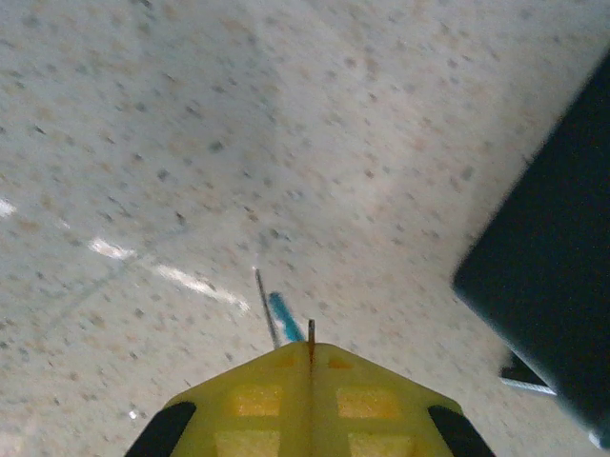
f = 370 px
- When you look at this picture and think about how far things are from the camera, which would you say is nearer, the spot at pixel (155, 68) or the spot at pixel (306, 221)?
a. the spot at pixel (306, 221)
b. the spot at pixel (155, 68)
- b.
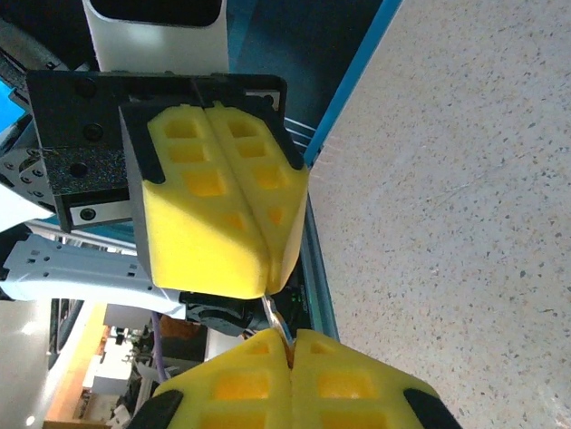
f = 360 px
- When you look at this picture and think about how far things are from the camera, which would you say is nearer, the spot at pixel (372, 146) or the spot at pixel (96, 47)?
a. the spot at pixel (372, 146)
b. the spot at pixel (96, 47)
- b.
